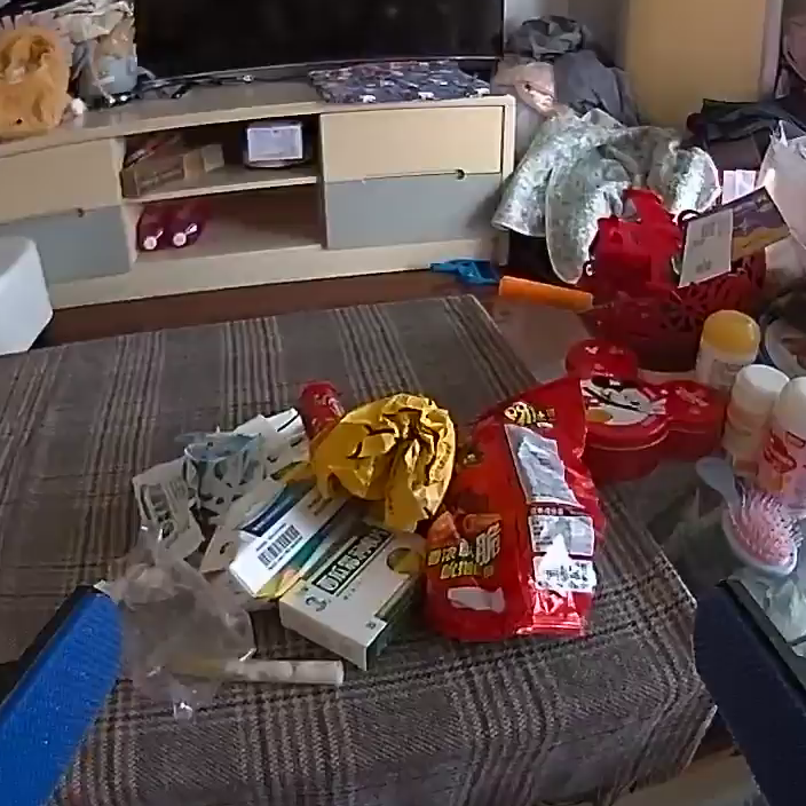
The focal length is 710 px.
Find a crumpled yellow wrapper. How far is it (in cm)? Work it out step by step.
Position in the image: (387, 459)
Edge pixels: (337, 421), (448, 487)
Span in the image = sqrt((448 - 337)**2 + (487 - 421)**2) = 129 px
Real span ~ 8.1 cm
Depth = focal length * real span / span in the image = 710 * 8.1 / 129 = 44.6 cm
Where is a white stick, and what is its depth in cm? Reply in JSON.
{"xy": [290, 673], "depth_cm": 38.4}
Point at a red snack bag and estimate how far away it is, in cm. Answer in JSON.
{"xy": [519, 528], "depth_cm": 42.1}
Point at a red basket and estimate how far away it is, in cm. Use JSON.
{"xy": [668, 287], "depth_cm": 61.7}
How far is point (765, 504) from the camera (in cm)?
47.3
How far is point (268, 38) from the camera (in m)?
1.815
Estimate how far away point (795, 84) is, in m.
1.716
